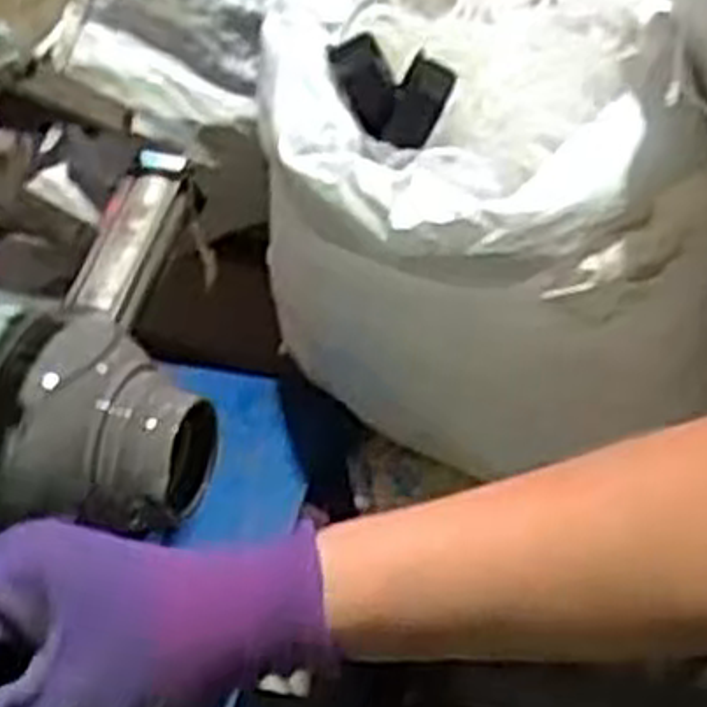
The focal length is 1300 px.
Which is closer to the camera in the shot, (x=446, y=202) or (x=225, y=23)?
(x=446, y=202)

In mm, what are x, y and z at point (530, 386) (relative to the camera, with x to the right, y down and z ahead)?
(128, 24, 931)

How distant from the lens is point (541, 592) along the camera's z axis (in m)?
0.452

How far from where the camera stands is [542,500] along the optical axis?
0.464 metres

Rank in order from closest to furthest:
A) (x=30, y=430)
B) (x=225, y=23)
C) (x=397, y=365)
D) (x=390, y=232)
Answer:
1. (x=30, y=430)
2. (x=390, y=232)
3. (x=397, y=365)
4. (x=225, y=23)

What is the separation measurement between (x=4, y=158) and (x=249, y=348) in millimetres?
911

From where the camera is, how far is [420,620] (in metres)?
0.454

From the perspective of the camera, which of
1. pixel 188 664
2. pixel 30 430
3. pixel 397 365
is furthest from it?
pixel 397 365

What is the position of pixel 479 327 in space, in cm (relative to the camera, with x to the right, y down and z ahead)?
(8.6, -1.8, 88.2)

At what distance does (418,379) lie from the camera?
38.06 inches

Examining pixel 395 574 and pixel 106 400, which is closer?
pixel 395 574

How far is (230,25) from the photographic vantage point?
1320 mm

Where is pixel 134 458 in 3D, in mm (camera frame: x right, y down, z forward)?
(-130, 63, 778)

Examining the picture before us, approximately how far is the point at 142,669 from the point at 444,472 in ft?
2.290

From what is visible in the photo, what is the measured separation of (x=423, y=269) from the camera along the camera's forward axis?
854 mm

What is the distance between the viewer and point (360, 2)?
998 millimetres

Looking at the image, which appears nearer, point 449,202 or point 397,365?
point 449,202

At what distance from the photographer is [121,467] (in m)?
0.776

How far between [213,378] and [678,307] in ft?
1.324

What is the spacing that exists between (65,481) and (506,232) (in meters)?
0.311

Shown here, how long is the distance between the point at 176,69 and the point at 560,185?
2.061ft

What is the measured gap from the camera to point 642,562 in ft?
1.485

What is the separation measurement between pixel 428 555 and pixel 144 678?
0.345 ft
